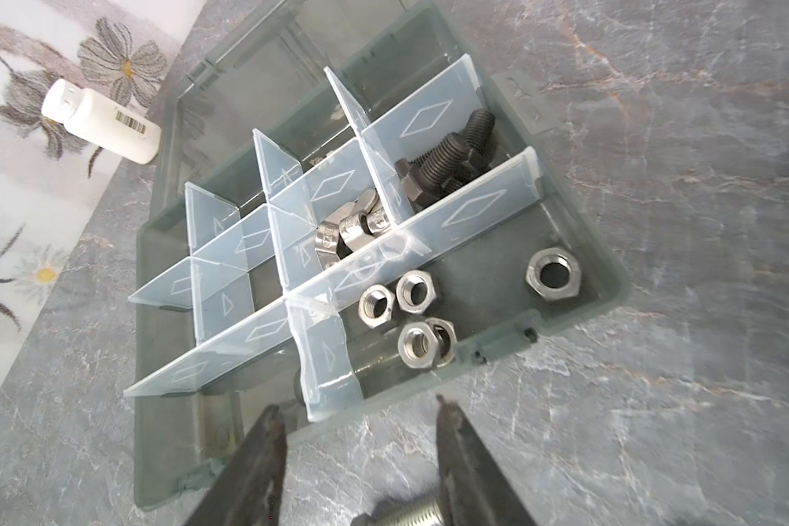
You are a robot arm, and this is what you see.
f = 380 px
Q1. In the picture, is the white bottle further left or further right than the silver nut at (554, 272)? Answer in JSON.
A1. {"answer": "left"}

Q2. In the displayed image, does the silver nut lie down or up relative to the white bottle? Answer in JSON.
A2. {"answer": "down"}

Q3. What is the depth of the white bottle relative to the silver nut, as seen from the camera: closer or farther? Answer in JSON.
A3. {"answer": "farther"}

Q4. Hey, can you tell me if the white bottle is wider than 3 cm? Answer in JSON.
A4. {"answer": true}

